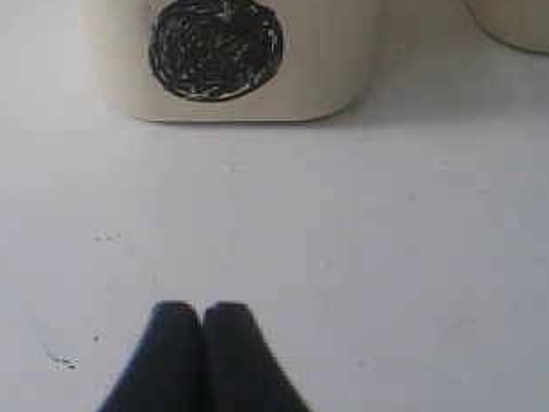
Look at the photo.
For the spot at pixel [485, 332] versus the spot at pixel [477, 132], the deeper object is the spot at pixel [477, 132].
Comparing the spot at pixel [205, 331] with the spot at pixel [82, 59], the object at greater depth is the spot at pixel [82, 59].
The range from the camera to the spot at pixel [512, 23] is 51.8 centimeters.
